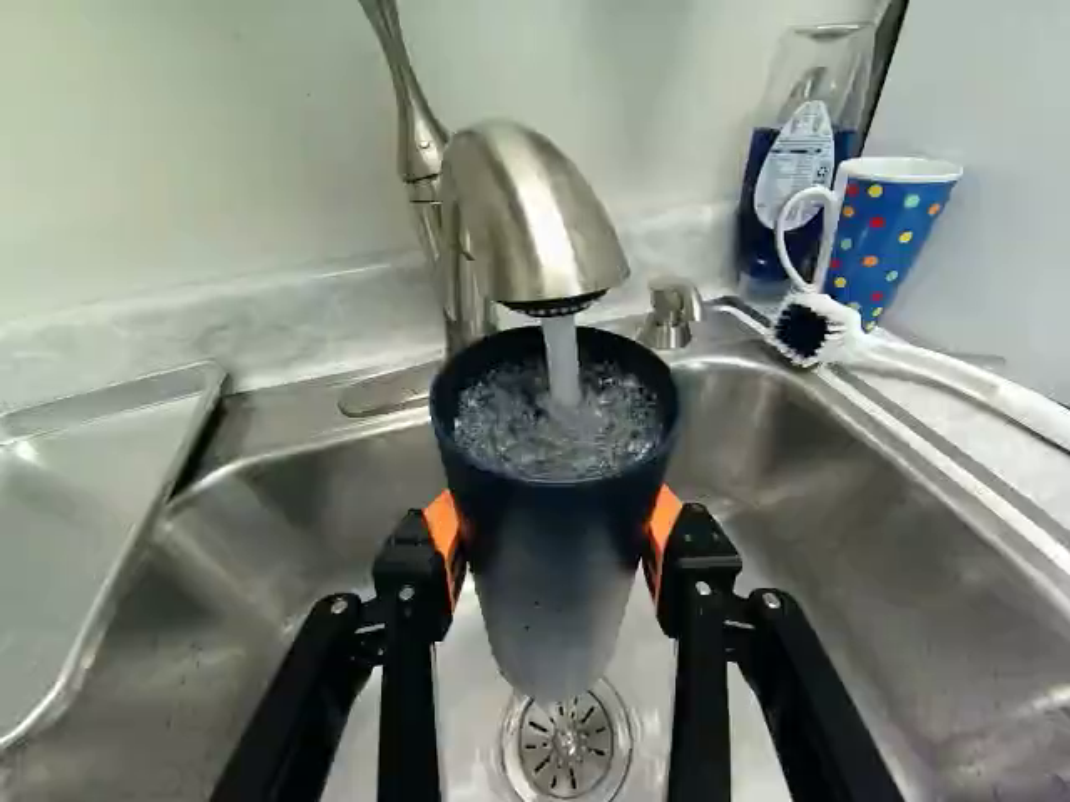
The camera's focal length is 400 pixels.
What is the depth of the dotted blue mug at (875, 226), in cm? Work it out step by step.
True size ~ 10.5 cm
Edges: (807, 188), (918, 251)
Apparent size = sqrt((918 - 807)**2 + (251 - 188)**2) = 128 px
Distance = focal length * true size / apparent size = 400 * 10.5 / 128 = 32.8 cm
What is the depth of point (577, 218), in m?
0.13
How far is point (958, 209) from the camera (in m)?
0.33
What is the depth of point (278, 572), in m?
0.35
